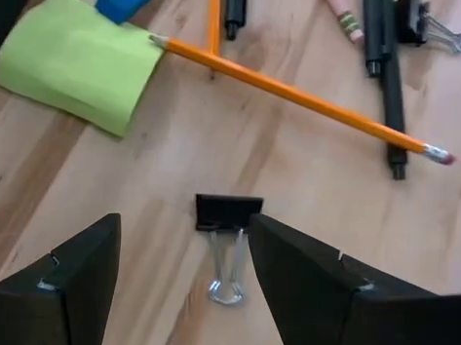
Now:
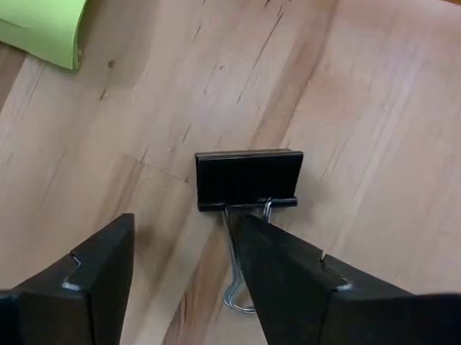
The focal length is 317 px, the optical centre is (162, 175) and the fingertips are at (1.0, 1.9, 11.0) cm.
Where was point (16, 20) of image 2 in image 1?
[87, 101]
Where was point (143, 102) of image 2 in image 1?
[165, 162]
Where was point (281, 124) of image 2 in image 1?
[250, 181]
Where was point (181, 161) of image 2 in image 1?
[188, 201]
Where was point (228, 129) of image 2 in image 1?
[218, 183]
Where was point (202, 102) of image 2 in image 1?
[202, 165]
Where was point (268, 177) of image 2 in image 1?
[244, 213]
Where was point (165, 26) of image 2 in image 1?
[180, 116]
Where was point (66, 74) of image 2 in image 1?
[114, 139]
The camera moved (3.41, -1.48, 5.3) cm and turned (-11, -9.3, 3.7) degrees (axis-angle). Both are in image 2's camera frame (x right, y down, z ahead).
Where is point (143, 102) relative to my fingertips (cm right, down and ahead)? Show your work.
In image 1: (165, 162)
Lens distortion: small
Corrected for the turn = (165, 162) rotated by (11, 9.3, -3.7) degrees = (215, 97)
Shift in x = 215 - 143 = 72 px
Pixels from centre = 215 - 162 = 53 px
Depth = (focal length × move right - pixels from centre × move ahead) / shift = (317 × 3.41 - 53 × 5.3) / 72 = (1080.97 - 280.9) / 72 = 800.07 / 72 = 11.1 cm
Right of the camera = (x - centre x) × depth / focal length = (143 - 162) × 11.1 / 317 = -0.7 cm
Down from the camera = (y - centre y) × depth / focal length = (102 - 175) × 11.1 / 317 = -2.6 cm
Offset = (right, down, depth) - fingertips = (-0.7, -2.6, 11.1) - (1.0, 1.9, 11.0) = (-1.7, -4.5, 0.1) cm
Between the fingers? no
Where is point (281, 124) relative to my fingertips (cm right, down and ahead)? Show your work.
In image 1: (250, 181)
Lens distortion: small
Corrected for the turn = (250, 181) rotated by (11, 9.3, -3.7) degrees = (309, 110)
Shift in x = 309 - 281 = 28 px
Pixels from centre = 309 - 162 = 147 px
Depth = (focal length × move right - pixels from centre × move ahead) / shift = (317 × 3.41 - 147 × 5.3) / 28 = (1080.97 - 779.1) / 28 = 301.87 / 28 = 10.8 cm
Right of the camera = (x - centre x) × depth / focal length = (281 - 162) × 10.8 / 317 = 4.1 cm
Down from the camera = (y - centre y) × depth / focal length = (124 - 175) × 10.8 / 317 = -1.7 cm
Offset = (right, down, depth) - fingertips = (4.1, -1.7, 10.8) - (1.0, 1.9, 11.0) = (3.1, -3.6, -0.2) cm
Between the fingers? no
